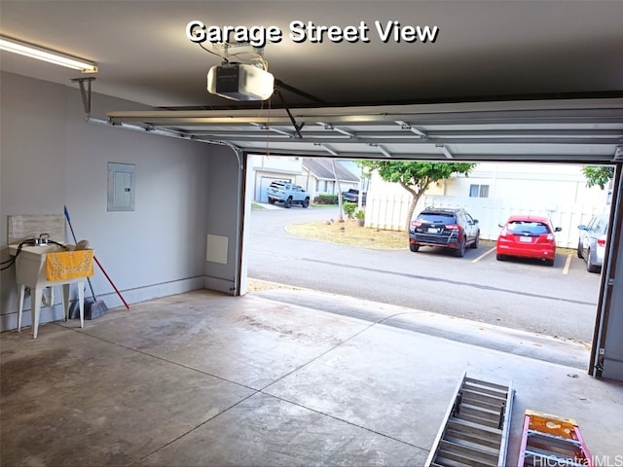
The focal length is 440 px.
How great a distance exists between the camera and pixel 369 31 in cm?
272

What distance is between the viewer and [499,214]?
1384 cm

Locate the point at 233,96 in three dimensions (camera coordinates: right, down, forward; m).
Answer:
(-0.53, -0.93, 2.97)

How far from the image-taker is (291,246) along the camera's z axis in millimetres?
12031

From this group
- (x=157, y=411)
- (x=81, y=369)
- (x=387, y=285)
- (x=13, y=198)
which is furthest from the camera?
(x=387, y=285)

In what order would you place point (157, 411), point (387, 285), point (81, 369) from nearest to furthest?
point (157, 411), point (81, 369), point (387, 285)

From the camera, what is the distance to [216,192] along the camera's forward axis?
6.91 m

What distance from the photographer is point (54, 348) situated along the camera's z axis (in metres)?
4.25

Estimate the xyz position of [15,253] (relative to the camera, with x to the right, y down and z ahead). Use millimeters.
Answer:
(-3049, 205, 4508)

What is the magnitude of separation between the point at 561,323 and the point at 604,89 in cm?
382

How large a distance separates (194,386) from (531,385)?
305 cm

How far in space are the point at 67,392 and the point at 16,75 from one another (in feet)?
10.5

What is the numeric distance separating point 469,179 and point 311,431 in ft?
45.7

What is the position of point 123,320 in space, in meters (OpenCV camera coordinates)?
(-2.24, 1.04, 5.22)

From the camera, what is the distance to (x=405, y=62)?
327 cm

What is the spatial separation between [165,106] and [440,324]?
15.4ft

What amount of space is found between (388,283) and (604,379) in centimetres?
430

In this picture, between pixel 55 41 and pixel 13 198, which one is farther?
pixel 13 198

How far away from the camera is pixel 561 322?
6.39m

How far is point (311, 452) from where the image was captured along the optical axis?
2830mm

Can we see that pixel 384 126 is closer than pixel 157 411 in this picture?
No

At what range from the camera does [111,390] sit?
3492mm
